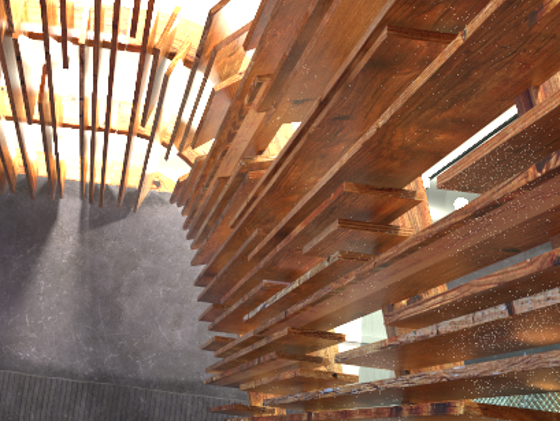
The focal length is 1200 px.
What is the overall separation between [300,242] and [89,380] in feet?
15.4

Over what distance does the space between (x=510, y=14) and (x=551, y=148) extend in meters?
0.25

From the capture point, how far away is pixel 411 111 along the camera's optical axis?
2.61 meters

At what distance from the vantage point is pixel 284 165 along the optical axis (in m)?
3.96

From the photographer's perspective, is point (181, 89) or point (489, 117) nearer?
point (489, 117)

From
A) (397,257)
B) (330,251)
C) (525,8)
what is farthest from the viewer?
(330,251)

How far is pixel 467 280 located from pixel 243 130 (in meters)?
1.84

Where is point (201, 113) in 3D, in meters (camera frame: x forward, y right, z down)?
(5.51, -0.35, -0.44)

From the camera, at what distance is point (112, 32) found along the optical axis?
463 cm

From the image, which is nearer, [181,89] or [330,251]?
[330,251]

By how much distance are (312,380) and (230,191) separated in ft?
3.89

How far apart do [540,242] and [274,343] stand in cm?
236

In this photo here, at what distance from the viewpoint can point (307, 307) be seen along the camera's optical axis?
13.0ft

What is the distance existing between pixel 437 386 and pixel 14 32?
2.62 meters

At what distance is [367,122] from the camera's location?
3305 mm

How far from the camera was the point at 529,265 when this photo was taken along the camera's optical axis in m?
2.02

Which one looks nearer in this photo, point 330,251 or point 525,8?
point 525,8

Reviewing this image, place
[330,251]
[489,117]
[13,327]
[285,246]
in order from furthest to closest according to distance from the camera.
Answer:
[13,327] > [285,246] > [330,251] > [489,117]

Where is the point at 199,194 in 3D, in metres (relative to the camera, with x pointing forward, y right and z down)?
(6.32, -0.42, -0.09)

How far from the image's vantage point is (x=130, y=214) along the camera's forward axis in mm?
8560

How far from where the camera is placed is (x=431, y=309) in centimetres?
258

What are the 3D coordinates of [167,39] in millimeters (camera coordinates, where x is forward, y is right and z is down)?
(4929, -460, -702)

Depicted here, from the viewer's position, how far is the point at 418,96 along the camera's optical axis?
2.49m
